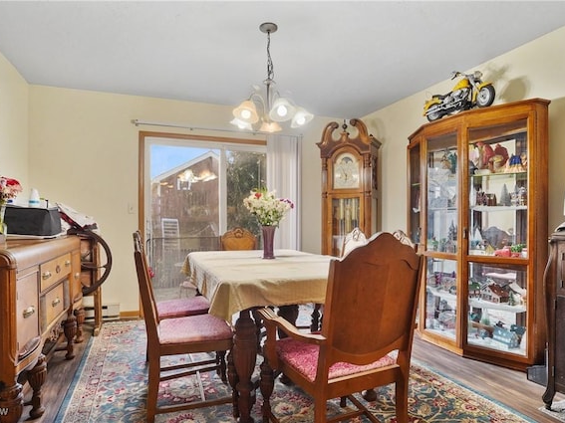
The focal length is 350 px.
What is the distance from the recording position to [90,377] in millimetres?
2223

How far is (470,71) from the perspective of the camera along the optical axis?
9.97 ft

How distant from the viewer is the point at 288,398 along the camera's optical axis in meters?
2.01

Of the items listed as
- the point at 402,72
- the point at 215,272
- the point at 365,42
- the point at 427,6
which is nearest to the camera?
the point at 215,272

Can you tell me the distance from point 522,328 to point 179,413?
2384 millimetres

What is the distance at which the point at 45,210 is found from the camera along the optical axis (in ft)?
7.04

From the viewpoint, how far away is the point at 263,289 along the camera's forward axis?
1574 millimetres

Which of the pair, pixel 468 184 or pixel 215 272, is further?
pixel 468 184

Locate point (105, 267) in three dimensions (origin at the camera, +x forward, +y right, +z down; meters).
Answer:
(2.93, -1.53, 0.48)

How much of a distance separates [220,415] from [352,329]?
1.01 metres

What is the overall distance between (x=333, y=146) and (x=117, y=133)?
2347 mm

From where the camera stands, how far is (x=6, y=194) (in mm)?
1831

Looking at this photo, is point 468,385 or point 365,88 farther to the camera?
point 365,88

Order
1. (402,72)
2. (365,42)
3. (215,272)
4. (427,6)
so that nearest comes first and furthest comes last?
1. (215,272)
2. (427,6)
3. (365,42)
4. (402,72)

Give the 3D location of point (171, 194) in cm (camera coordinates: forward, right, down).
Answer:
(387, -125, -19)

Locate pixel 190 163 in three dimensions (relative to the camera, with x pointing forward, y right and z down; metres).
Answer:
(3.94, -1.06, -0.55)

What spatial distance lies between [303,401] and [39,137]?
3.38 m

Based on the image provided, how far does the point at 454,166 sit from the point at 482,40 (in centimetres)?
94

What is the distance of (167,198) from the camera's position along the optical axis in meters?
3.85

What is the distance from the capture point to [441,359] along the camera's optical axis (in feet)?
8.67

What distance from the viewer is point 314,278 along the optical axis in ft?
5.60

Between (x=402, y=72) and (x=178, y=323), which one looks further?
(x=402, y=72)

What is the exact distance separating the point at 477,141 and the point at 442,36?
0.86 metres
